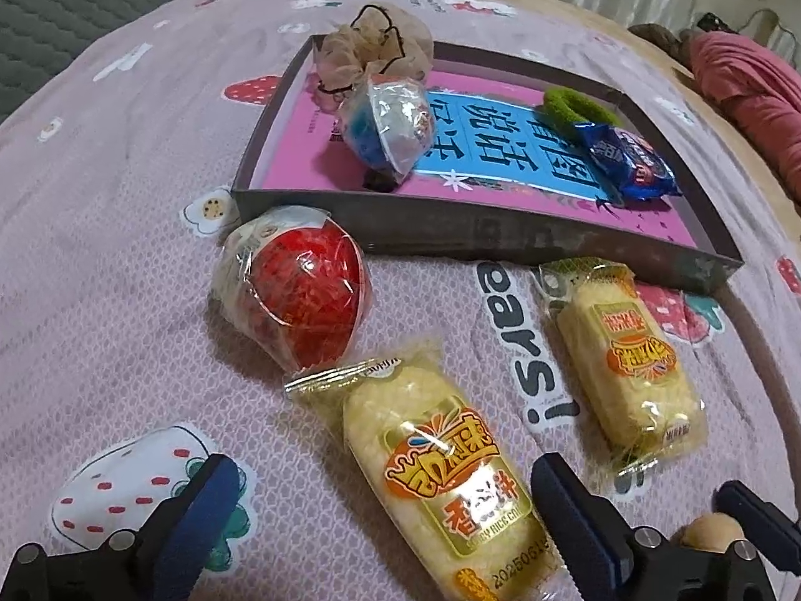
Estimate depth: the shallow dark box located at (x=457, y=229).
Estimated at 0.163 metres.

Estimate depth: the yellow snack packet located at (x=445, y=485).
Estimated at 0.097 metres.

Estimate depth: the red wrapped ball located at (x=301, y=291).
Estimated at 0.112 metres.

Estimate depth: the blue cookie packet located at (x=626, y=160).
Estimated at 0.200 metres.

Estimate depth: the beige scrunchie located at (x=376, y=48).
Estimated at 0.219 metres.

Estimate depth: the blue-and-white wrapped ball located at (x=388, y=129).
Estimated at 0.159 metres.

